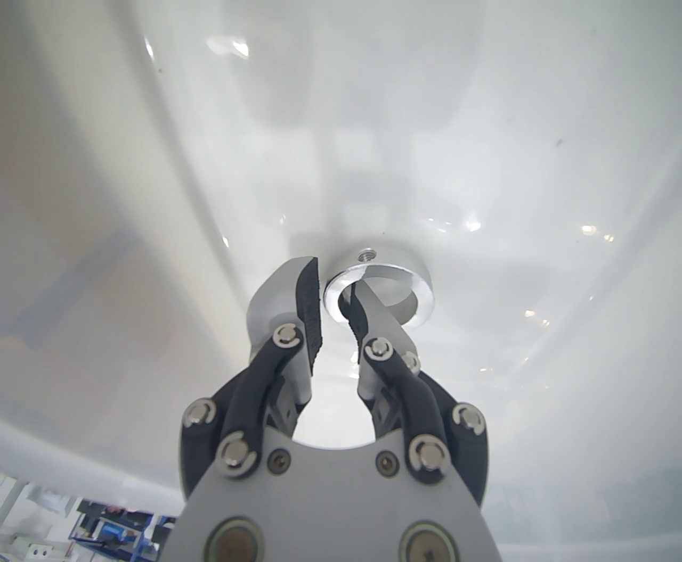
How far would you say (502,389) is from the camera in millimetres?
182

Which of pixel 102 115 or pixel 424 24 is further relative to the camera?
pixel 102 115

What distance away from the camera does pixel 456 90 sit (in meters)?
0.073

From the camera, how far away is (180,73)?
0.079 metres

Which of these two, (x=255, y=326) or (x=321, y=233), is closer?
(x=255, y=326)

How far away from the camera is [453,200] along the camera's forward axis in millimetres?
96

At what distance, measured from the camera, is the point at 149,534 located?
2637 mm

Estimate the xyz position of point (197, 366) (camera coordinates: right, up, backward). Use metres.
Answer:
(-0.096, -0.058, -0.178)

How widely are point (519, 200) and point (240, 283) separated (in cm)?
13.8

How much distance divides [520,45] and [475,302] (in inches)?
4.02

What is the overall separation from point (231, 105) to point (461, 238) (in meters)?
0.101

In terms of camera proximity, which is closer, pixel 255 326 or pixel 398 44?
pixel 398 44

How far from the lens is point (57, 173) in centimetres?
8.9

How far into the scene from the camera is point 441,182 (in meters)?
0.092

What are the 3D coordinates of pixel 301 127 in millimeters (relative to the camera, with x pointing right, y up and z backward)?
(-11, 54, -86)

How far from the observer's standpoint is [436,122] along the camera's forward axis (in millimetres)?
79

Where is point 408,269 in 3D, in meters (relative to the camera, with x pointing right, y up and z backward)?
(0.033, 0.007, -0.112)

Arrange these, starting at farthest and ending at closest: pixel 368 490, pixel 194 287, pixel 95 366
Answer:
pixel 194 287
pixel 95 366
pixel 368 490

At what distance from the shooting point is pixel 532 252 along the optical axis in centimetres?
10.5

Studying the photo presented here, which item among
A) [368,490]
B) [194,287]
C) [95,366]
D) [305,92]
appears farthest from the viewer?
[194,287]

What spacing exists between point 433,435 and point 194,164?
0.125m

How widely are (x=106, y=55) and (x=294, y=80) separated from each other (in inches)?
2.61

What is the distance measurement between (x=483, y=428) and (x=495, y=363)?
115 mm
